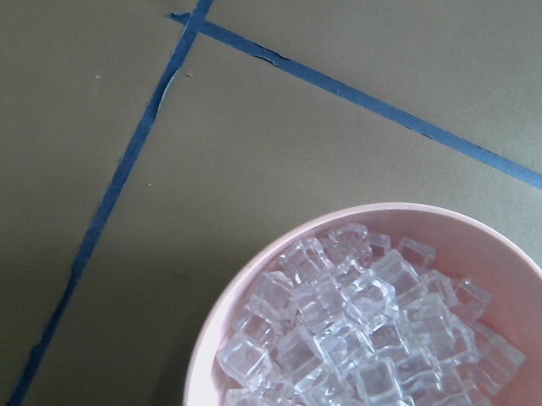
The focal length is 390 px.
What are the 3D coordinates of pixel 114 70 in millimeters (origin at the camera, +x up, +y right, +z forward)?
(94, -113, 281)

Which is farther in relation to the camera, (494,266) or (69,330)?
(69,330)

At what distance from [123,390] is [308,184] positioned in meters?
0.198

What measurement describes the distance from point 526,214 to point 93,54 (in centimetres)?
34.2

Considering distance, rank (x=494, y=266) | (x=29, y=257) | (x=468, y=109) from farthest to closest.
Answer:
(x=468, y=109)
(x=29, y=257)
(x=494, y=266)

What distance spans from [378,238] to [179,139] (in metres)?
0.154

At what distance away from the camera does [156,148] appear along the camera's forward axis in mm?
282

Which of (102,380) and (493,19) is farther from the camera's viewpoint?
(493,19)

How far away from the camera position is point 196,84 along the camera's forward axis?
284mm

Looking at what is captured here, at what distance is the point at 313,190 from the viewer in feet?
0.946

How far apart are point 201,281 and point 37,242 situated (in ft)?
0.388

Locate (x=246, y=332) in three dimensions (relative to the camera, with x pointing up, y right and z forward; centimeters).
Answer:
(-7.9, -1.5, 23.6)

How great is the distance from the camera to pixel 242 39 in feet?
0.940

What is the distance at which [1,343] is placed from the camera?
0.895 ft

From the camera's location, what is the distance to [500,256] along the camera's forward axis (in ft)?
0.677

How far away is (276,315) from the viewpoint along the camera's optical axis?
0.232 metres

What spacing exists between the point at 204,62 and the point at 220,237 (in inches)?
5.04

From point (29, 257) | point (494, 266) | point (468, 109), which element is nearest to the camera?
point (494, 266)

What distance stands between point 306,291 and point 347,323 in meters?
0.028

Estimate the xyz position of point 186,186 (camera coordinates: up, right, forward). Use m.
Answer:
(0.011, -0.062, 0.283)

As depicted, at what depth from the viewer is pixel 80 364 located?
276mm

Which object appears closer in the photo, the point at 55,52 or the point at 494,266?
the point at 494,266

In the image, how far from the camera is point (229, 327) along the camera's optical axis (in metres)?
0.235
